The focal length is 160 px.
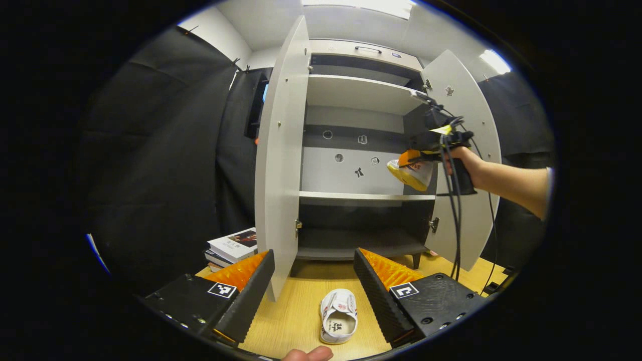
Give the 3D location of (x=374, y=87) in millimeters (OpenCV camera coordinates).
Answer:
(201, -388, 468)

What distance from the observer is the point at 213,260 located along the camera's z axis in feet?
1.22

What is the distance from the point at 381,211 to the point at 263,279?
2.072 ft

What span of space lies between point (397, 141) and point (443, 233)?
1.695 feet

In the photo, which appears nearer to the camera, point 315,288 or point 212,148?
point 315,288

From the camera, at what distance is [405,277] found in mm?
82

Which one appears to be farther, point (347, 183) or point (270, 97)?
point (347, 183)

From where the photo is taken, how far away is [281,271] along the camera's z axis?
25.6 cm

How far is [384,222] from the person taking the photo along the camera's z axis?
650 millimetres

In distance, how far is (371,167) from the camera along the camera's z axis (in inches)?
26.80

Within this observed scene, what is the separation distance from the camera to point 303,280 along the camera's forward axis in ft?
1.40

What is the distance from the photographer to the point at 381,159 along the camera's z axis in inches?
26.83

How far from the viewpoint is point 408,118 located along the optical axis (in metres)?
0.63

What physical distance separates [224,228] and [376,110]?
3.560 feet

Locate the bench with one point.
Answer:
(291, 321)

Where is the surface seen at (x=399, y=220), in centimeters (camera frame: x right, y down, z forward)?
(36.6, 20.5, 65.0)

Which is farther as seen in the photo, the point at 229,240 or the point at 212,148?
the point at 212,148

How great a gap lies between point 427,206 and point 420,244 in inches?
6.08
